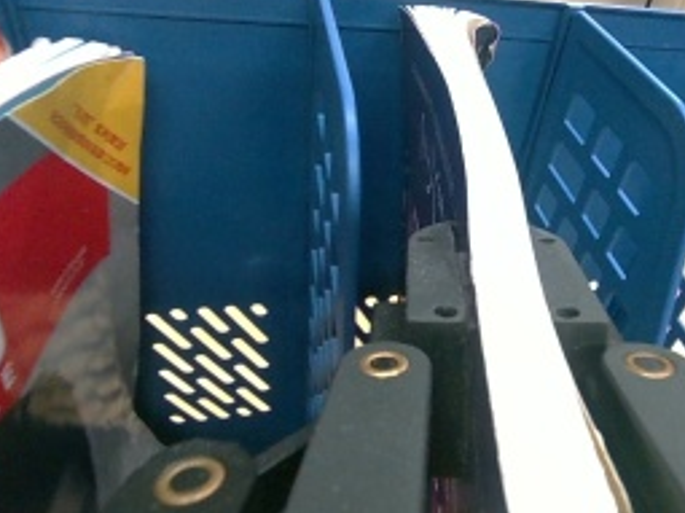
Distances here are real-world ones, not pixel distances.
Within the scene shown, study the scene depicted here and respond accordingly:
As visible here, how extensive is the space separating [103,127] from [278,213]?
70 millimetres

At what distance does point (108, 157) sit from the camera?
0.582 ft

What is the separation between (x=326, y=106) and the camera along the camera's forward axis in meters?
0.151

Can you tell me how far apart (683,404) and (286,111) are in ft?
0.519

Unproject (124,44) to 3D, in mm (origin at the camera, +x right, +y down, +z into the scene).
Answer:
(-61, -61, 174)

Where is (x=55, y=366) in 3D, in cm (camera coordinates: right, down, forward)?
(-7.7, 3.0, 17.1)

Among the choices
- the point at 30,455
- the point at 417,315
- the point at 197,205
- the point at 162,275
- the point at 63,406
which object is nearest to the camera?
the point at 417,315

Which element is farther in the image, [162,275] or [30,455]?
[162,275]

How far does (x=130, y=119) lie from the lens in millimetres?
177

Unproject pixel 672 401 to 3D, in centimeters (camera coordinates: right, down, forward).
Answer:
(3.7, 1.6, 6.0)

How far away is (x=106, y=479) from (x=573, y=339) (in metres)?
0.198

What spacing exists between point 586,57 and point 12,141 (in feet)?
0.506

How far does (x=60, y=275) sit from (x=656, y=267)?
0.159 metres

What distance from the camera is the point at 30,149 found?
141 millimetres

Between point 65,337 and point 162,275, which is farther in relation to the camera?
point 162,275

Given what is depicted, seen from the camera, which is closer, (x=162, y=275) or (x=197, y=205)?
(x=197, y=205)

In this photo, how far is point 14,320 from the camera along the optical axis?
0.145 m

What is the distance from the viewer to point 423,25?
158 millimetres

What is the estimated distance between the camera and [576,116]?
0.600 feet

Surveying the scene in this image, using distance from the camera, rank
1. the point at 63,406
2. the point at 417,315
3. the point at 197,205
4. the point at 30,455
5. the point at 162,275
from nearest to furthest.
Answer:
the point at 417,315 < the point at 30,455 < the point at 63,406 < the point at 197,205 < the point at 162,275

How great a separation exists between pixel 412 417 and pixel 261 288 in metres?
0.192

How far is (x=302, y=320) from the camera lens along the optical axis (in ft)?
0.879

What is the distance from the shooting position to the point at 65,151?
0.157m
